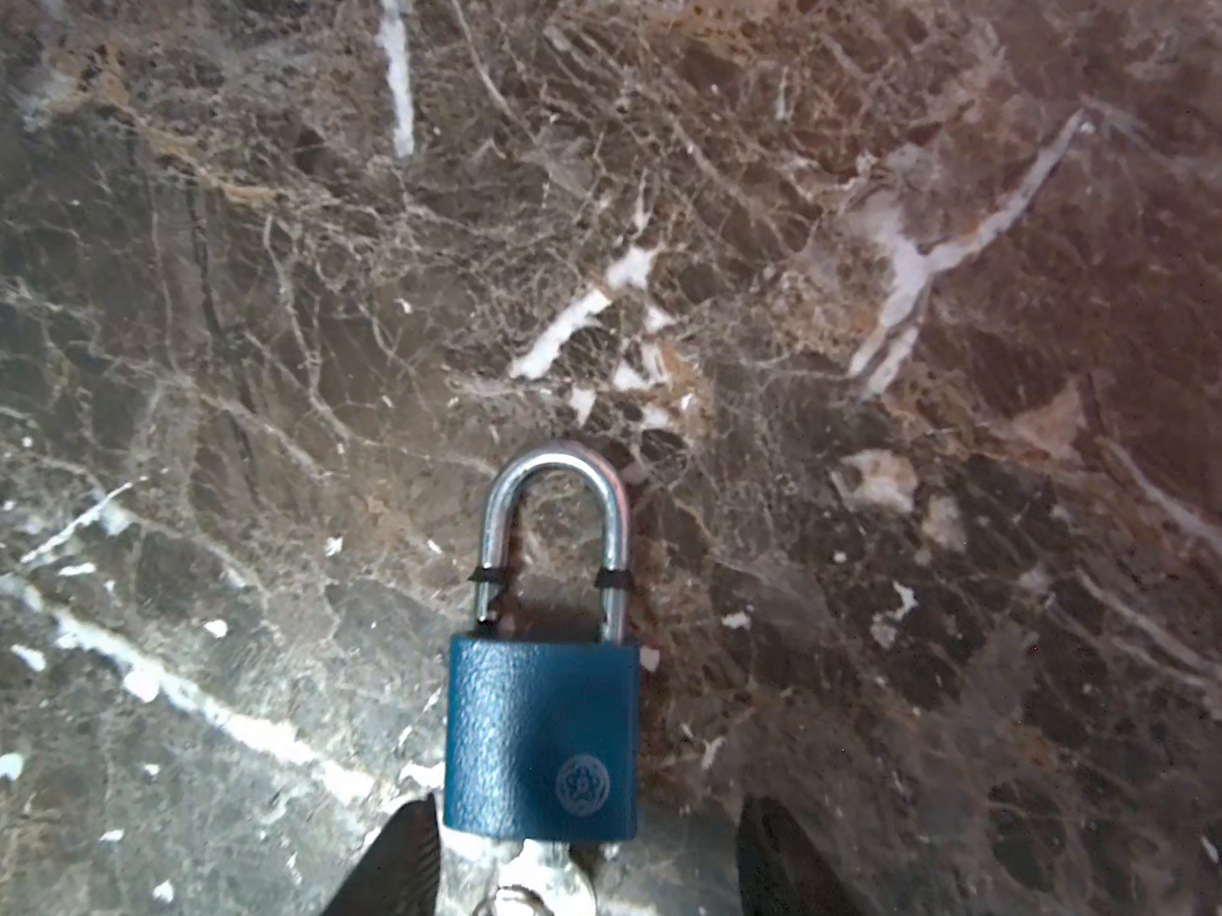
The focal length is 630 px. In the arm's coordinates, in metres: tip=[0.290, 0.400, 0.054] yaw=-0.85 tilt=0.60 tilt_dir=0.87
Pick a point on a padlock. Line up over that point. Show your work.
Padlock: at (538, 738)
Where the gripper would land: (588, 782)
Gap right in the image ≈ -0.010 m
Gap up in the image ≈ 0.007 m
Image right, in the arm's axes = (cos(yaw), sin(yaw)) = (cos(-0.85), sin(-0.85)) = (0.660, -0.751)
Image up, in the arm's axes = (-sin(yaw), cos(yaw)) = (0.751, 0.660)
Move = gap right × image right + gap up × image up = -0.010 × (0.660, -0.751) + 0.007 × (0.751, 0.660) = (-0.001, 0.012) m
New position = tip + move = (0.290, 0.400) + (-0.001, 0.012) = (0.289, 0.412) m
Distance to move = √((-0.001)² + 0.012²) = 0.012 m
Already lined up (within 0.02 m)? 0.012 < 0.02, so yes
